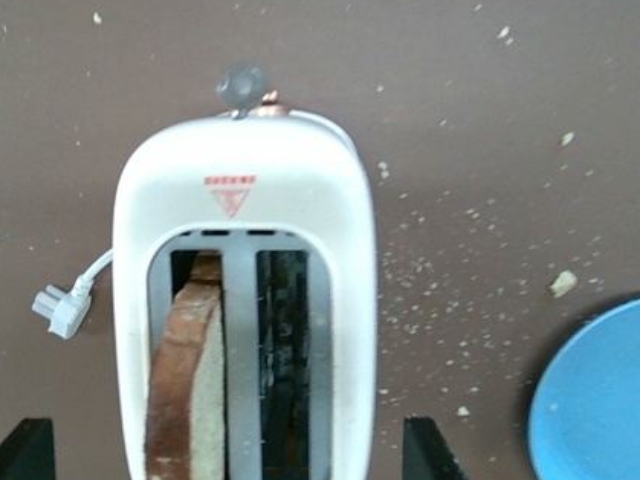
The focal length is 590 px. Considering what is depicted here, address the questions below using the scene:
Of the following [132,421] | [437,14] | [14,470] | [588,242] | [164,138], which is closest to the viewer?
[14,470]

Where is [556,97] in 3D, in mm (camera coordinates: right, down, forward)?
(165, -100, 423)

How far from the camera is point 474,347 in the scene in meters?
0.461

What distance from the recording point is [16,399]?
469 millimetres

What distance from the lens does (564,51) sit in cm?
41.6

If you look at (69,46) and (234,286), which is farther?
(69,46)

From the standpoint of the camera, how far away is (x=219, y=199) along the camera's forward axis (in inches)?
10.73

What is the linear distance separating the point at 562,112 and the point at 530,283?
0.125 meters

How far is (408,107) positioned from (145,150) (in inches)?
8.49

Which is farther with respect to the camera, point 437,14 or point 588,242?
point 588,242

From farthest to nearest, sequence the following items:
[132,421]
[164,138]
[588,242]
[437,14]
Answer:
[588,242] > [437,14] > [132,421] > [164,138]

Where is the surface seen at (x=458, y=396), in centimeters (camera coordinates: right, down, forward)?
(10.5, 11.9, 46.9)

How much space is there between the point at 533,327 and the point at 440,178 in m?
0.133

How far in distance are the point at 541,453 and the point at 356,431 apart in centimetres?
22.1

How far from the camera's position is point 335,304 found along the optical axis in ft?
0.936

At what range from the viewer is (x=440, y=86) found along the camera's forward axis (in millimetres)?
421

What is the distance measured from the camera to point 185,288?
28.5cm

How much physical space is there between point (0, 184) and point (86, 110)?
0.090m

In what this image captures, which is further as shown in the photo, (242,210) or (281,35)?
(281,35)

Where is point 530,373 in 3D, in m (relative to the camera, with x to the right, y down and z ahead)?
(0.157, 0.100, 0.464)

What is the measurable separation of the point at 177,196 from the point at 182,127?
1.32 inches

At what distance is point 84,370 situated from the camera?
463mm

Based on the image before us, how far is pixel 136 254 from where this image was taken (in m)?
0.278
